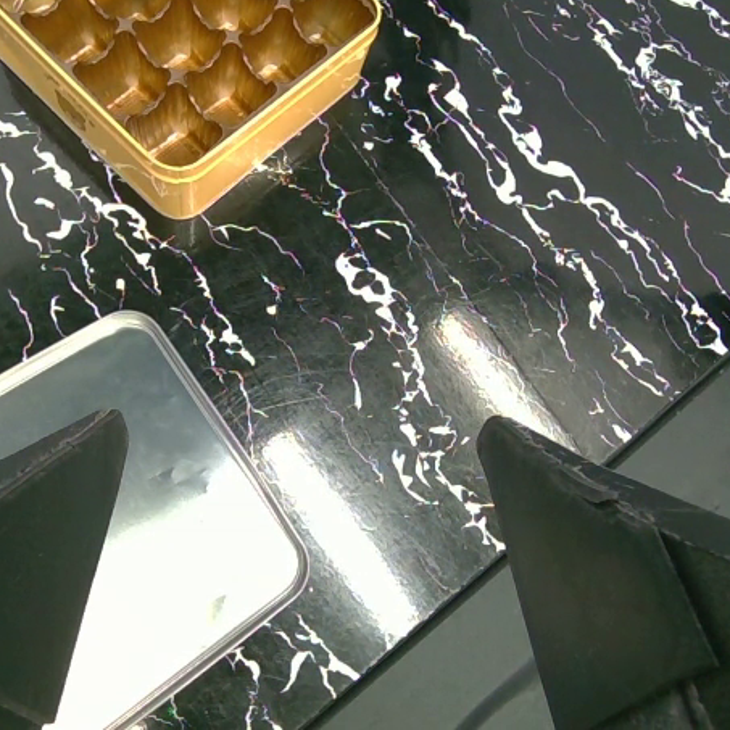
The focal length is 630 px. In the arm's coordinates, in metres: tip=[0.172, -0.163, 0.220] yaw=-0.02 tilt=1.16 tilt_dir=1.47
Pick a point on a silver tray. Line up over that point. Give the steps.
Silver tray: pixel (203, 556)
Where the gripper would land: (238, 487)
Gap right in the image ≈ -0.017 m
Gap up in the image ≈ -0.037 m
Image right, in the arm's axes = (cos(yaw), sin(yaw)) = (cos(-0.02), sin(-0.02)) = (1.000, -0.020)
Image up, in the arm's axes = (-sin(yaw), cos(yaw)) = (0.020, 1.000)
Move = gap right × image right + gap up × image up = -0.017 × (1.000, -0.020) + (-0.037) × (0.020, 1.000) = (-0.018, -0.037) m
Goal = tip + move = (0.172, -0.163) + (-0.018, -0.037) = (0.154, -0.200) m
Distance to move = √((-0.018)² + (-0.037)²) = 0.041 m
Lined up before the move (within 0.02 m)? 0.041 ≥ 0.02, so no
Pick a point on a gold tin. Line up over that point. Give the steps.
Gold tin: pixel (186, 65)
Where the gripper would land: (238, 487)
Gap right in the image ≈ -0.046 m
Gap up in the image ≈ 0.255 m
Image right, in the arm's axes = (cos(yaw), sin(yaw)) = (cos(-0.02), sin(-0.02)) = (1.000, -0.020)
Image up, in the arm's axes = (-sin(yaw), cos(yaw)) = (0.020, 1.000)
Move = gap right × image right + gap up × image up = -0.046 × (1.000, -0.020) + 0.255 × (0.020, 1.000) = (-0.041, 0.256) m
Goal = tip + move = (0.172, -0.163) + (-0.041, 0.256) = (0.131, 0.093) m
Distance to move = √((-0.041)² + 0.256²) = 0.259 m
Lined up before the move (within 0.02 m)? 0.259 ≥ 0.02, so no
